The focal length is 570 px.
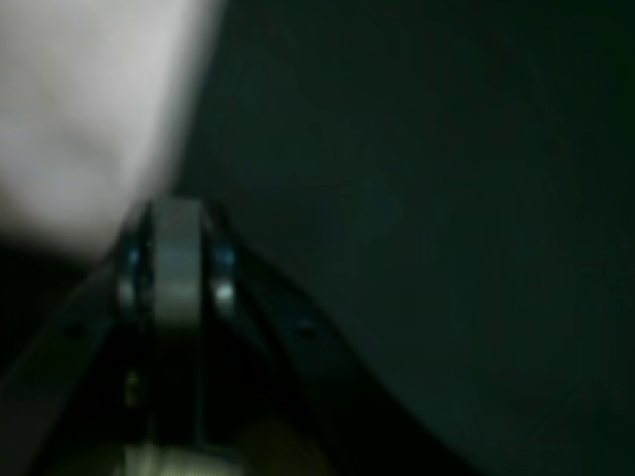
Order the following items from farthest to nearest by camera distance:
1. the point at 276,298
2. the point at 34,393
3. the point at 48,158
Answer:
the point at 48,158 > the point at 276,298 > the point at 34,393

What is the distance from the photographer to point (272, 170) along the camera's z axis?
0.182m

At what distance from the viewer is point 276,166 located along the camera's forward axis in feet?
0.596

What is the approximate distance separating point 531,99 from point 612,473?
12.5 centimetres

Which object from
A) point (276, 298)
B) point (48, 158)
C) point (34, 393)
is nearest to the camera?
point (34, 393)

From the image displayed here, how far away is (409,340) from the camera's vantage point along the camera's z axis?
0.193 metres

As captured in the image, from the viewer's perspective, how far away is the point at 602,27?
0.646ft

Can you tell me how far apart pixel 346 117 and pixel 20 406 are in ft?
0.473

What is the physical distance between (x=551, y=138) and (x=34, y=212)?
16.2cm

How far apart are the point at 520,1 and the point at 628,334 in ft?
0.355

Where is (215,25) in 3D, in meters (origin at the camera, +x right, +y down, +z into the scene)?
(-0.032, -0.065, 0.177)

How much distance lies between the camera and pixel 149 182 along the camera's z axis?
6.91 inches

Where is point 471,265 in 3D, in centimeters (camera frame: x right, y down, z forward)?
(4.6, 0.9, 19.4)

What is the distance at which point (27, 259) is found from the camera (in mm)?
170

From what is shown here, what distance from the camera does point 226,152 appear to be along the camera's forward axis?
17.9cm

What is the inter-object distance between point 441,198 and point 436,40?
0.047 meters

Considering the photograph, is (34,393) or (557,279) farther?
(557,279)

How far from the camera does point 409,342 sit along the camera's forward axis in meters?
0.193

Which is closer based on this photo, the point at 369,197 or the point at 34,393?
the point at 34,393

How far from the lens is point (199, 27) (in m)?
0.177

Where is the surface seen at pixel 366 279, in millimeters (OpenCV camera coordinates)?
(14, 14, 189)

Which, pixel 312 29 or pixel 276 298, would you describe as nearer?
pixel 276 298
